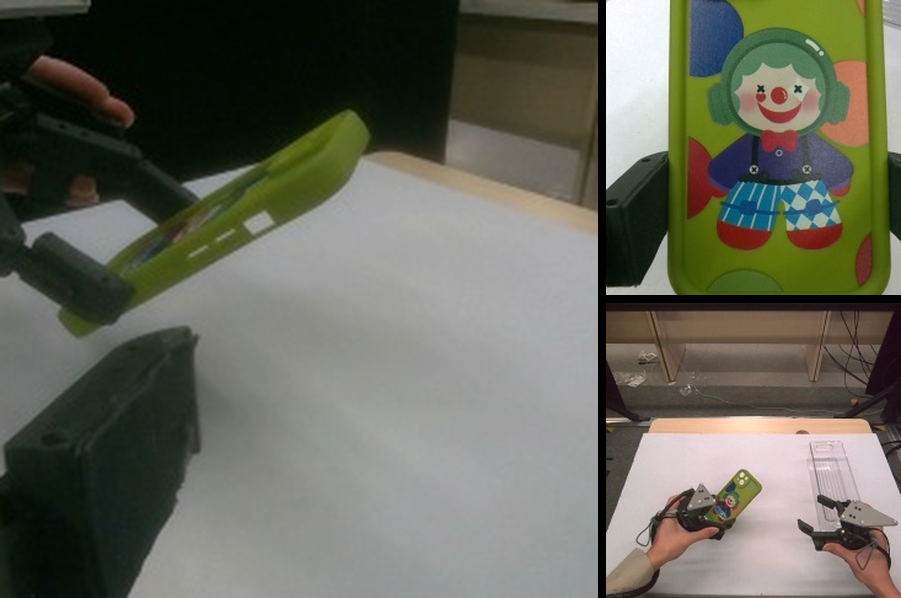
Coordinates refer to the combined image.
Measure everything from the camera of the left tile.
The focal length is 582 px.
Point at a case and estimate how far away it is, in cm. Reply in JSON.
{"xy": [241, 201], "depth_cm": 22.3}
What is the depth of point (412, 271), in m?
0.421
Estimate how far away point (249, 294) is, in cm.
39.2
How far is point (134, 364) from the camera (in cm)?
8.1
